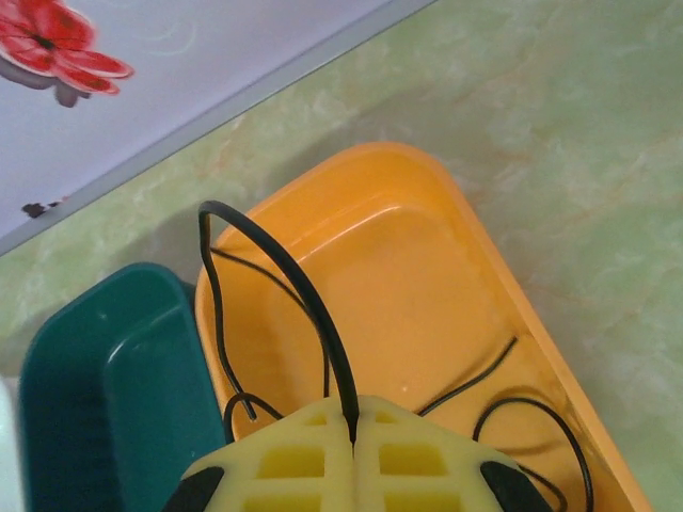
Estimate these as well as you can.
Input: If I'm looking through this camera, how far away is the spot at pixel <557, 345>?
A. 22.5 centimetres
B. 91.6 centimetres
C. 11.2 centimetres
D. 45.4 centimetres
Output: A
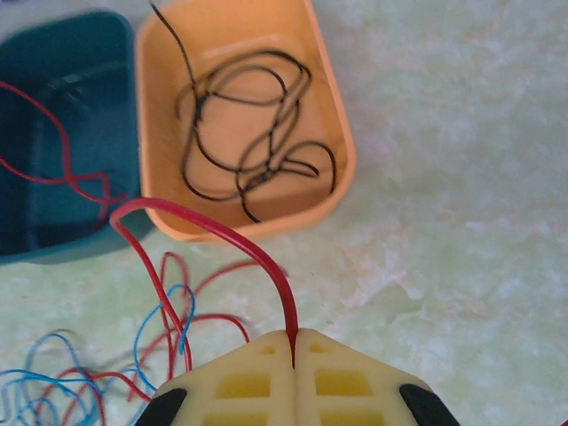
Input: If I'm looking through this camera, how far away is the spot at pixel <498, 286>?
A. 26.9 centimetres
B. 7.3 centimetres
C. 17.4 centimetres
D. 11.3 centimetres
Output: A
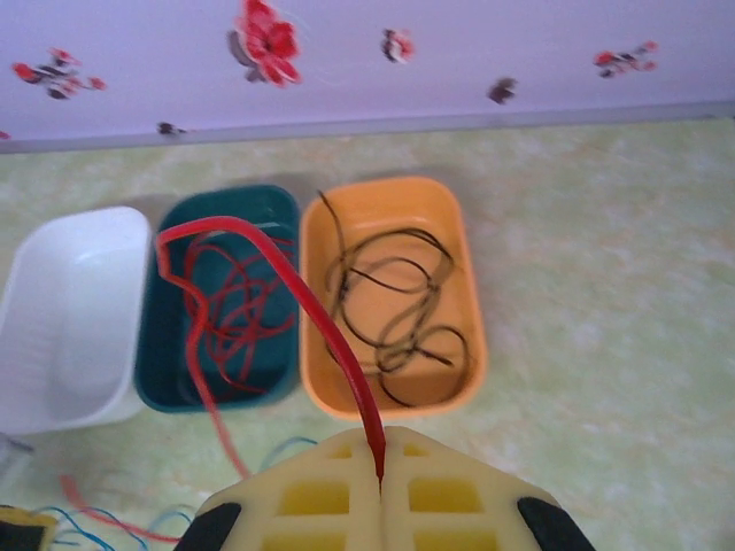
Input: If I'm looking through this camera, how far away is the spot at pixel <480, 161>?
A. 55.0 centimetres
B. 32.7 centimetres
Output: A
